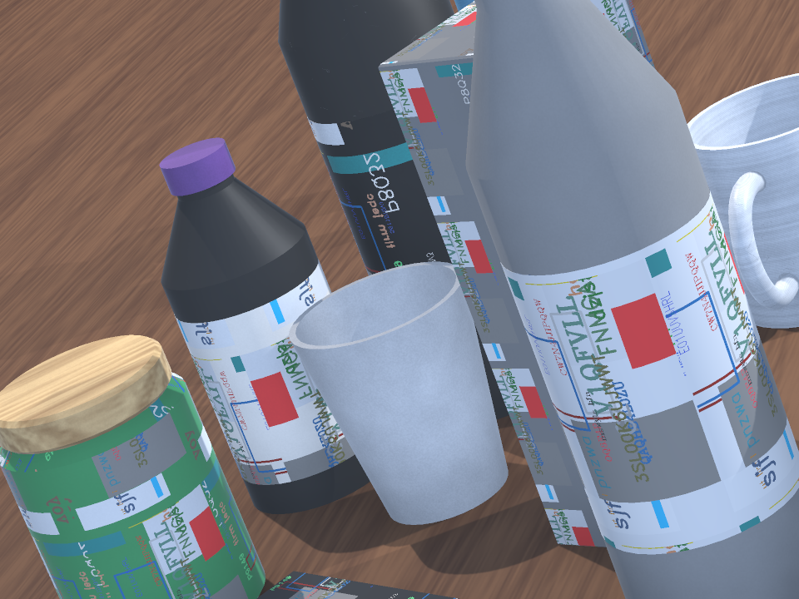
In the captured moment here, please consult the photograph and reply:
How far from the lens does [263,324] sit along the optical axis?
1.19m

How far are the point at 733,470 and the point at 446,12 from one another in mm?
317

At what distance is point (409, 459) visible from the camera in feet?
3.78

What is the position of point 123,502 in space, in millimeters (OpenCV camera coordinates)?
(-108, 80, 1102)

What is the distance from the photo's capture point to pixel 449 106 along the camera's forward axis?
3.355ft

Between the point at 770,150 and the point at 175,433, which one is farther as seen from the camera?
the point at 770,150

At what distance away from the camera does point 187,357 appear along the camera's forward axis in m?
1.46

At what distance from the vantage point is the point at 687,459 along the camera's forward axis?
95.8 centimetres

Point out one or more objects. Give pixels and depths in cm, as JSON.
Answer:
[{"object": "bottle", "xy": [245, 327], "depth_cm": 119.4}, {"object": "cup", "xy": [408, 388], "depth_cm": 113.5}]

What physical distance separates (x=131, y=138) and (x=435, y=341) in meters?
0.82

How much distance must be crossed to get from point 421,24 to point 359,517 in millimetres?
211

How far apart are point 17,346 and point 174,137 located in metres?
0.33

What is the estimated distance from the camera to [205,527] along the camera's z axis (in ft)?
3.68

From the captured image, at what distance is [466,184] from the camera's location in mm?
1037

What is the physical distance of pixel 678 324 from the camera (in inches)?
37.13

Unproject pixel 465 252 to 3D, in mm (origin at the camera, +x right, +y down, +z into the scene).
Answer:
(25, -18, 1055)

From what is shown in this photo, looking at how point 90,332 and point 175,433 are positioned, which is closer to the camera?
point 175,433

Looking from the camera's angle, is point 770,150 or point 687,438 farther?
point 770,150
